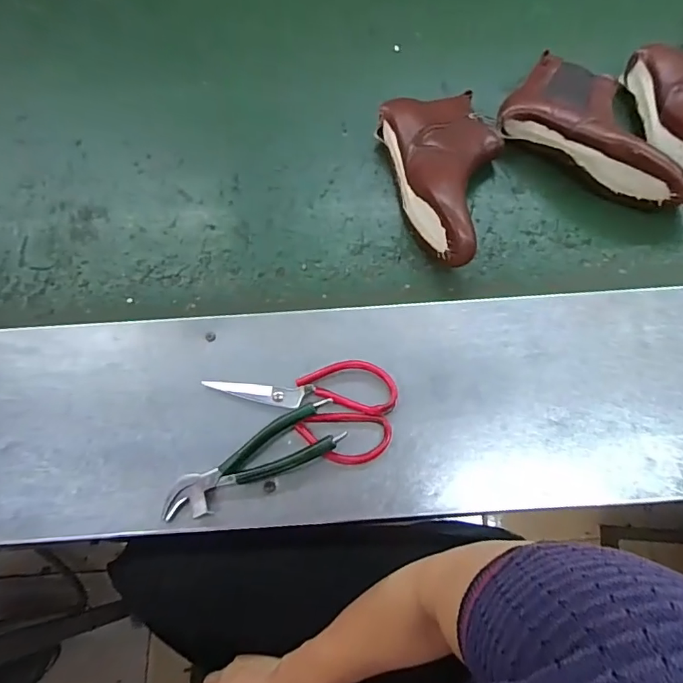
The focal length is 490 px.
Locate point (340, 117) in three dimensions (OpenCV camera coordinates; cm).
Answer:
(0.2, -32.2, 70.4)

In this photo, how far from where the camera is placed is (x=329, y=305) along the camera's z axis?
1.932 feet

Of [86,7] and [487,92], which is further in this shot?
[86,7]

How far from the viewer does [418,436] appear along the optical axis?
50.8cm

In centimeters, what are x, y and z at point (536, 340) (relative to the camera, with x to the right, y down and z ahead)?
(21.9, 0.0, 52.6)

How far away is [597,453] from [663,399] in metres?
0.097

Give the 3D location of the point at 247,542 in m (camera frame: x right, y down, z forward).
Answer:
(-0.111, 0.244, 0.603)

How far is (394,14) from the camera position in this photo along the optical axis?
0.754 metres

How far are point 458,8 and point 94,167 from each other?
1.956 feet

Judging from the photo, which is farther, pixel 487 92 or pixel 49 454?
pixel 487 92

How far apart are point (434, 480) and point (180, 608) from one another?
323 mm

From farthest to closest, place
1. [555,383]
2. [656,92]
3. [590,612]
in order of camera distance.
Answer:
1. [656,92]
2. [555,383]
3. [590,612]

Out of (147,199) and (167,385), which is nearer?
(167,385)

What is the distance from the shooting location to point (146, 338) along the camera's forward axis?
57.8 cm

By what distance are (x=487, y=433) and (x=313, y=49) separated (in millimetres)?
628

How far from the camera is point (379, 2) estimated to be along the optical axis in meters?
0.767

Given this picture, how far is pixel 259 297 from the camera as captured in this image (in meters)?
0.602

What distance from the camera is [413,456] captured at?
50.0cm

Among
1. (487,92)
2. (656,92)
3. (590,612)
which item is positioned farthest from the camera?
(487,92)

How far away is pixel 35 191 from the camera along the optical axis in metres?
0.699

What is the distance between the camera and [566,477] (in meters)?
0.477

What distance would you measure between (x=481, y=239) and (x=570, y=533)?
888 mm

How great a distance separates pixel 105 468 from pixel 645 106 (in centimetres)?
79.8
